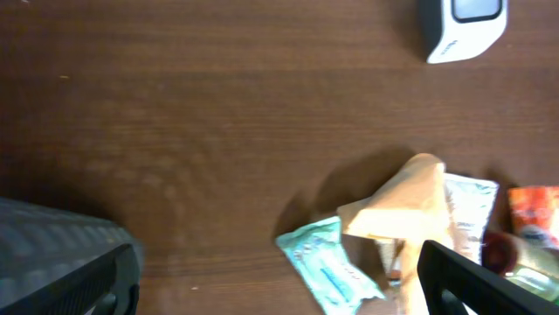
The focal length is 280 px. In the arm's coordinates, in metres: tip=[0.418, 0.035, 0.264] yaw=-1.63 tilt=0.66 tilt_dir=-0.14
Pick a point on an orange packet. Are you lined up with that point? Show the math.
Orange packet: pixel (534, 200)
Where the gripper would land, going straight down: (265, 227)
Offset right in the image: about 0.345 m
Offset up in the image: about 0.035 m
Image right, in the arm's axes = (cos(yaw), sin(yaw)) = (cos(-1.63), sin(-1.63)) = (-0.059, -0.998)
Image up, in the arm's axes = (-sin(yaw), cos(yaw)) = (0.998, -0.059)
Move = offset right * image right + offset up * image up = 0.345 * (-0.059, -0.998) + 0.035 * (0.998, -0.059) = (0.015, -0.346) m
Goal = tip + move = (0.418, 0.035) + (0.015, -0.346) = (0.433, -0.311) m
Distance to move = sqrt(0.015^2 + (-0.346)^2) = 0.346 m
Lined up (within 0.02 m)? 0.346 >= 0.02, so no
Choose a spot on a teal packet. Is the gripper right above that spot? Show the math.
Teal packet: pixel (341, 285)
Where the gripper would land, going straight down: (265, 227)
Offset right in the image: about 0.087 m
Offset up in the image: about -0.064 m
Image right, in the arm's axes = (cos(yaw), sin(yaw)) = (cos(-1.63), sin(-1.63)) = (-0.059, -0.998)
Image up, in the arm's axes = (-sin(yaw), cos(yaw)) = (0.998, -0.059)
Move = offset right * image right + offset up * image up = 0.087 * (-0.059, -0.998) + (-0.064) * (0.998, -0.059) = (-0.069, -0.083) m
Goal = tip + move = (0.418, 0.035) + (-0.069, -0.083) = (0.349, -0.048) m
Distance to move = sqrt((-0.069)^2 + (-0.083)^2) = 0.108 m
Lined up (within 0.02 m)? 0.108 >= 0.02, so no
